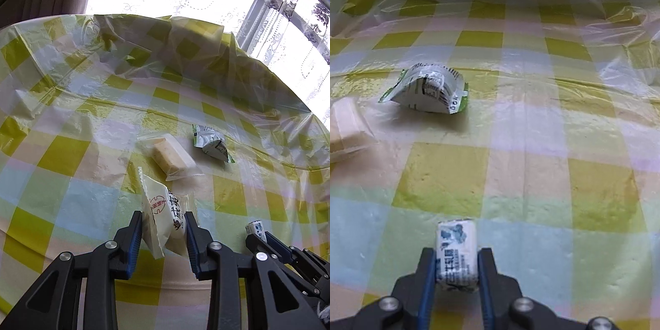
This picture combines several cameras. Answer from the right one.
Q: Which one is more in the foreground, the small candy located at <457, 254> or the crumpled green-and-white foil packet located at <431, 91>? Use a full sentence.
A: The nearer to the camera, of the small candy located at <457, 254> and the crumpled green-and-white foil packet located at <431, 91>, is the small candy.
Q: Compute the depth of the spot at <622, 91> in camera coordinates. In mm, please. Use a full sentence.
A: From the viewpoint of this photo, the spot at <622, 91> is 247mm away.
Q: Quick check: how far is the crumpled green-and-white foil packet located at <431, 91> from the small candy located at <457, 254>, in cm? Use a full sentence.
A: The estimated distance from the small candy located at <457, 254> to the crumpled green-and-white foil packet located at <431, 91> is 12.8cm.
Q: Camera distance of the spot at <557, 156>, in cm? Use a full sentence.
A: From where the picture was taken, the spot at <557, 156> is about 18.1cm away.
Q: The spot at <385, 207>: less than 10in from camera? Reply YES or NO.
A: YES
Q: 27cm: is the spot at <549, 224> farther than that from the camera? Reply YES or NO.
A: NO
